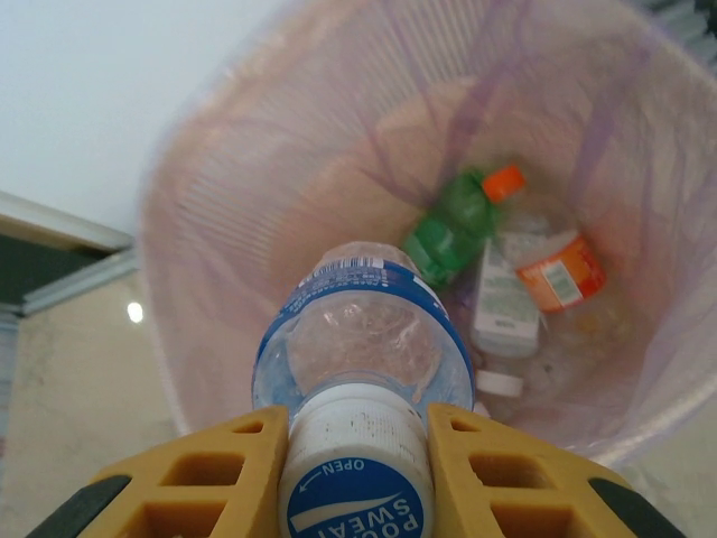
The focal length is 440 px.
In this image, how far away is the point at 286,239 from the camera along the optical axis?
12.77 inches

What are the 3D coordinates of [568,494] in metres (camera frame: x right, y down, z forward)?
(0.029, 0.031, 0.059)

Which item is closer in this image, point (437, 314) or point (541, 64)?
point (437, 314)

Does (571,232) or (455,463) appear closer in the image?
(455,463)

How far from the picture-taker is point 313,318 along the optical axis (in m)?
0.114

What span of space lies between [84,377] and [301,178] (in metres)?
0.614

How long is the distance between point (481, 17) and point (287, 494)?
0.261 meters

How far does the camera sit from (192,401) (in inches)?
7.93

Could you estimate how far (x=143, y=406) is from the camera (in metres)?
0.637

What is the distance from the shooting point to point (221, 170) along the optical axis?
0.899ft

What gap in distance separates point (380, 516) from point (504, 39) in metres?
0.267

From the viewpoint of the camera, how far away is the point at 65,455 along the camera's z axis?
0.690 metres

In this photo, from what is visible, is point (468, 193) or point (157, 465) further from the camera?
point (468, 193)

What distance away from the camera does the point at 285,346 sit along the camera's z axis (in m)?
0.115

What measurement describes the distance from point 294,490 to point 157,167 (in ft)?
0.748

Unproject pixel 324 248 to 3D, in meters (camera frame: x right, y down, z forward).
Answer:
(-0.026, -0.015, 0.361)

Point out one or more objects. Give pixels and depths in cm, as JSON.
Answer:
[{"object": "orange cap", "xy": [504, 183], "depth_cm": 34.7}]

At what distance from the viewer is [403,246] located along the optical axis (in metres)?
0.436
